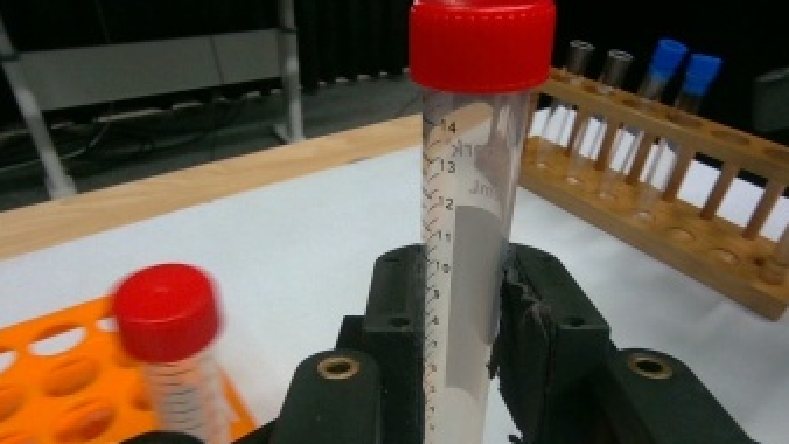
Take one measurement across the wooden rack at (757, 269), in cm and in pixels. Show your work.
Real size ≈ 9.1 cm
Edges: (652, 255), (699, 118)
Size in pixels = sqrt((699 - 652)^2 + (255 - 118)^2) = 145 px
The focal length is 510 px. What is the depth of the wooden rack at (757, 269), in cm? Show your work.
Distance = focal length * real size / size in pixels = 510 * 9.1 / 145 = 32.0 cm
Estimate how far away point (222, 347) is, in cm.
25.3
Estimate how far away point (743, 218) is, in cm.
39.6
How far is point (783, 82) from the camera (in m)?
0.221
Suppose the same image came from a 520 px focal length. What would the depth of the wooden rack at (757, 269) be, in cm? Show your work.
Distance = focal length * real size / size in pixels = 520 * 9.1 / 145 = 32.6 cm
